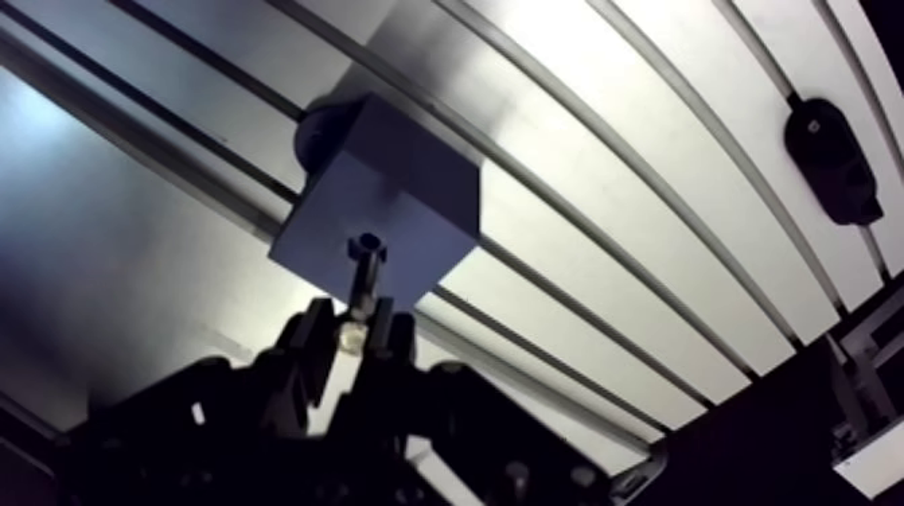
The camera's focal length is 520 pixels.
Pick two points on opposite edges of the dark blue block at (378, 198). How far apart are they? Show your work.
True size ≈ 9.6 cm
Opposite edges: (320, 287), (424, 130)
Apparent size = √((424 − 320)² + (287 − 130)²) = 188 px
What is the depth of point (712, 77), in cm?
23.9
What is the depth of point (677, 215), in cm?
29.7
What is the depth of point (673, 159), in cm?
27.1
